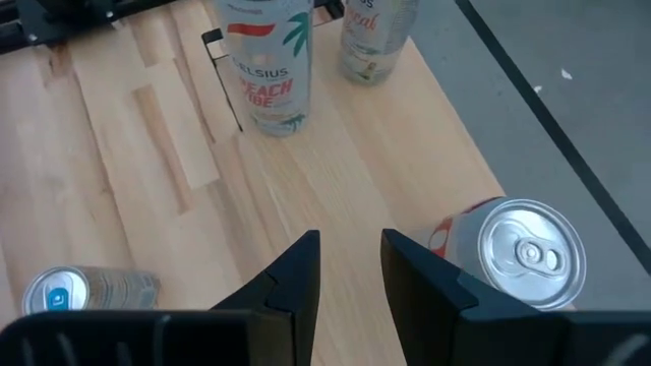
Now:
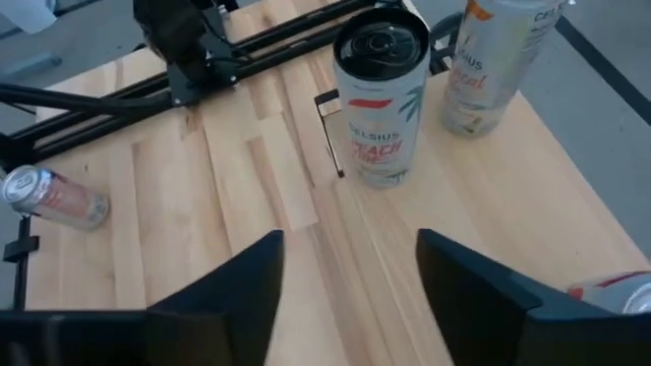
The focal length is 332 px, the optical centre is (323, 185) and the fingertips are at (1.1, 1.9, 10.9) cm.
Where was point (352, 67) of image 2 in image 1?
out of view
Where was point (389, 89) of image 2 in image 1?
[269, 12]
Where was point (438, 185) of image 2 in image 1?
[337, 135]
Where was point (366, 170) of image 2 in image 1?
[260, 115]
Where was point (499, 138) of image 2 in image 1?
[394, 89]
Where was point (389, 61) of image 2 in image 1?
out of view
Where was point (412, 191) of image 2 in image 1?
[310, 141]
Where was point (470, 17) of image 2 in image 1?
out of view
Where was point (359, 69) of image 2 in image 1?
out of view
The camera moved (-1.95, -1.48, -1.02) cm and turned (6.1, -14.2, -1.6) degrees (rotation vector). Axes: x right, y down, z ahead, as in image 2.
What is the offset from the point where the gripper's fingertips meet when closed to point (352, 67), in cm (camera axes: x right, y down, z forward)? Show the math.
Same point in image 1: out of view, so can't triangulate
Estimated depth ≈ 18.6 cm
Right of the camera = (x − centre x) × depth / focal length = (352 − 323) × 18.6 / 332 = 1.6 cm
Down from the camera = (y − centre y) × depth / focal length = (67 − 185) × 18.6 / 332 = -6.6 cm
Offset = (right, down, depth) − fingertips = (1.6, -6.6, 18.6) − (1.1, 1.9, 10.9) = (0.5, -8.5, 7.7) cm
Between the fingers? no
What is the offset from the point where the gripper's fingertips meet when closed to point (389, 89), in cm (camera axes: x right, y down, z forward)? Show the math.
Same point in image 1: (269, 12)
Lens distortion: small
With the camera's turn undone = (269, 12) rotated by (-6.1, 14.2, 1.6) degrees = (357, 56)
Disparity in y = 56 − 89 = -33 px
Pixels from centre = 56 − 185 = -129 px
Depth = (focal length × move down − pixels from centre × move ahead) / disparity = (332 × (-1.48) − (-129) × (-1.02)) / (-33) = (-491.36 − 131.58) / (-33) = -622.94 / (-33) = 18.9 cm
Right of the camera = (x − centre x) × depth / focal length = (389 − 323) × 18.9 / 332 = 3.8 cm
Down from the camera = (y − centre y) × depth / focal length = (89 − 185) × 18.9 / 332 = -5.5 cm
Offset = (right, down, depth) − fingertips = (3.8, -5.5, 18.9) − (1.1, 1.9, 10.9) = (2.7, -7.4, 8.0) cm
Between the fingers? no
